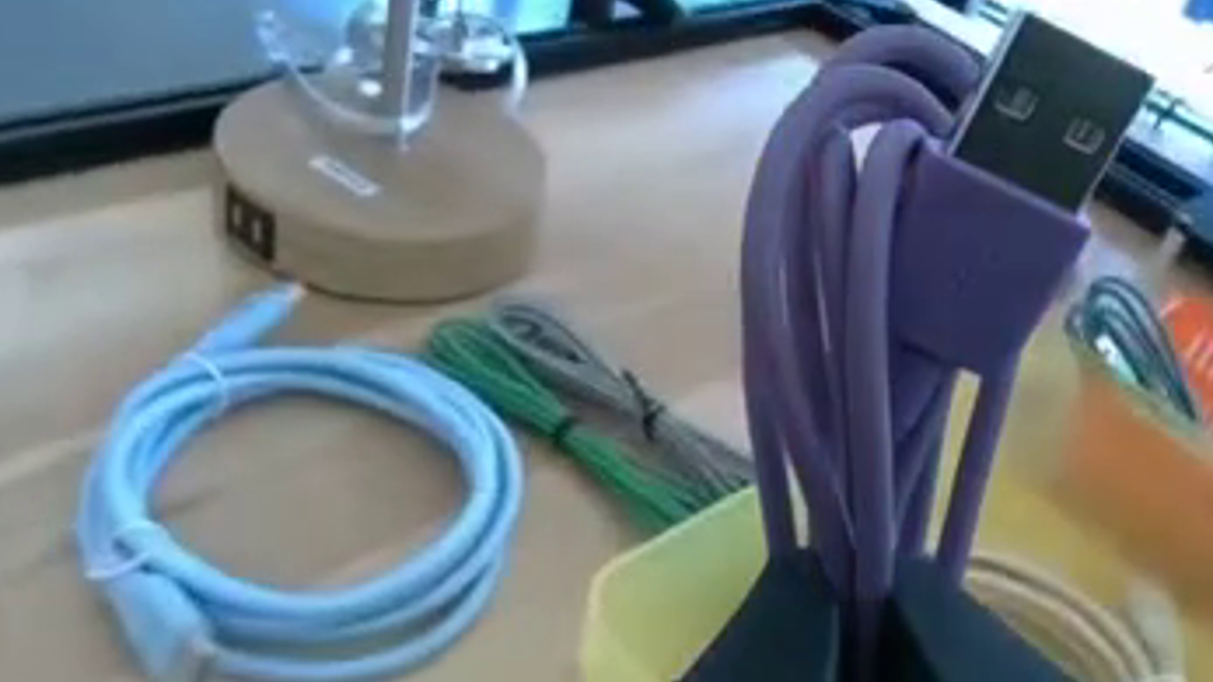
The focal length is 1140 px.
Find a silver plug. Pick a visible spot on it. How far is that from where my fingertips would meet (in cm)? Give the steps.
Where the fingertips would meet: at (842, 605), depth ≈ 11.0 cm
Silver plug: at (1057, 106), depth ≈ 10.0 cm
Forward = object depth - fingertip depth = 10.0 - 11.0 = -1.0 cm
Right of the fingertips ≈ 1.8 cm
Down from the fingertips ≈ -4.6 cm
Distance = sqrt(forward^2 + right^2 + down^2) = sqrt((-1.0)^2 + 1.8^2 + (-4.6)^2) = 5.0 cm
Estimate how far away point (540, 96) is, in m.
0.639
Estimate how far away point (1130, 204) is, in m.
0.730
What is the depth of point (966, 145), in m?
0.101
